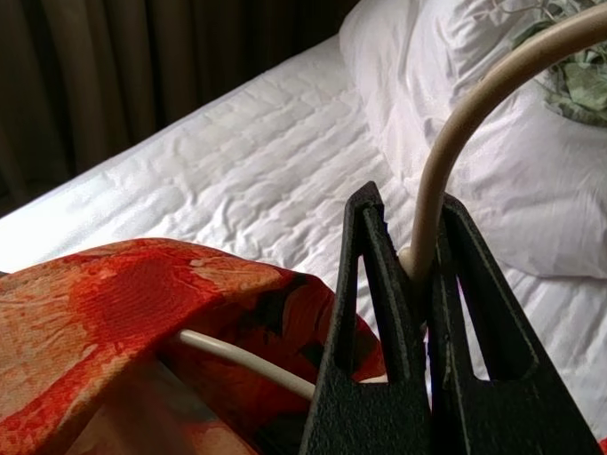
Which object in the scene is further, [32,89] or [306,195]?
[32,89]

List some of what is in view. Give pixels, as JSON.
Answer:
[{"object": "shirt", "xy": [43, 330]}, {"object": "hanger", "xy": [505, 74]}]

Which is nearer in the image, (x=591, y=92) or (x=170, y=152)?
(x=591, y=92)

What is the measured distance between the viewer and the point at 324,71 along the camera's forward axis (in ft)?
4.913

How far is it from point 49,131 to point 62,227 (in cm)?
120.6

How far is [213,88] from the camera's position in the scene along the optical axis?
231.7 cm

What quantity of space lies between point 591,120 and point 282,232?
2.017ft

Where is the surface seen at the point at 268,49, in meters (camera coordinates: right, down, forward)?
(-0.142, -0.747, 2.417)

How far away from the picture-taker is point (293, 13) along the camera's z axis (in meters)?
2.412

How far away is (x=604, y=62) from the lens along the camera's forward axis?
0.969 meters

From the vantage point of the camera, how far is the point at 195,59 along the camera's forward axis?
216.1 centimetres

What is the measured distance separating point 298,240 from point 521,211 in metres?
0.433

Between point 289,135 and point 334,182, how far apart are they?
0.175m

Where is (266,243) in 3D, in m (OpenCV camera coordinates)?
(-0.070, 0.029, 1.109)

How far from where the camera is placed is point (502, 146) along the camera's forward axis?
1.057 meters

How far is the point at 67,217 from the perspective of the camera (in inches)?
43.68

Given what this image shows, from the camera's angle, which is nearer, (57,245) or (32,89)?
(57,245)

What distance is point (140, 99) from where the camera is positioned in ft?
6.912
